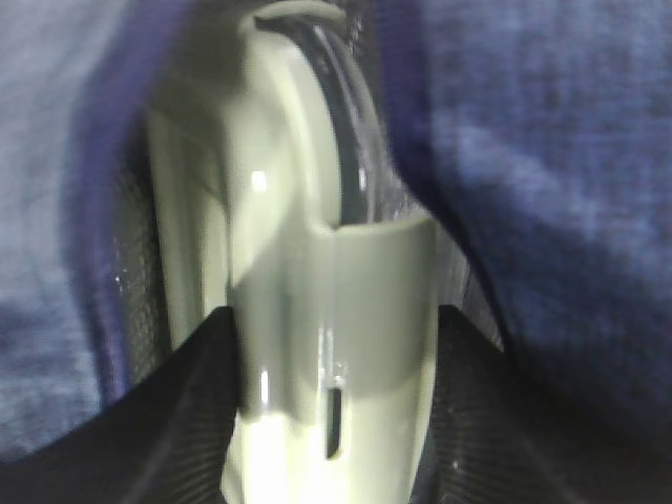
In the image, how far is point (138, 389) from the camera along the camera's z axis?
83 mm

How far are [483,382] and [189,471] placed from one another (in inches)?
1.93

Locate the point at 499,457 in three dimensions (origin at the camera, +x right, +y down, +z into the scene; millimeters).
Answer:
(23, 33, 76)

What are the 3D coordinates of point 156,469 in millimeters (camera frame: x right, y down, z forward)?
(-23, 30, 66)

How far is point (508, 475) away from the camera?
0.235 feet

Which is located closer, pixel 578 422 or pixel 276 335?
pixel 578 422

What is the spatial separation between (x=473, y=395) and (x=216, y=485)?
5.2 cm

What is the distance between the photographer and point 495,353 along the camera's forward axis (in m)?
0.09

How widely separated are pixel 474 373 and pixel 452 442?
21 millimetres

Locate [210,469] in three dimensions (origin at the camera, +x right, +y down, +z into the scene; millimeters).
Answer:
(-23, 43, 94)

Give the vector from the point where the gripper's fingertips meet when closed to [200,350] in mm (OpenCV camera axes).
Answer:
(-24, -4, -27)

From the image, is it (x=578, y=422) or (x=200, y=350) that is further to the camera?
(x=200, y=350)

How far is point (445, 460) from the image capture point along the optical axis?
0.350ft

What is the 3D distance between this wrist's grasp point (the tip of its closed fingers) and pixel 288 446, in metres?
0.03

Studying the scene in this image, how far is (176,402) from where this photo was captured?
79 mm

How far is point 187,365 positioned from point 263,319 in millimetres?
16

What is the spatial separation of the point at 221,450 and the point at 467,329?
54mm

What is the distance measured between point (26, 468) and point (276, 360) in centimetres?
4.4

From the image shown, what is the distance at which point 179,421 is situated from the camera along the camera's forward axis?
76 mm

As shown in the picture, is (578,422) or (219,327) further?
(219,327)

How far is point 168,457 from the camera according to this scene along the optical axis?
71 mm

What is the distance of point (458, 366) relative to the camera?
9.6 cm

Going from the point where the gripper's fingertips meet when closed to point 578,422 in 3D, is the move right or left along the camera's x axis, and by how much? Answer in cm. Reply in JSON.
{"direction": "right", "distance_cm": 3.5}

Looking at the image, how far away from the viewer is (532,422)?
7.3 centimetres
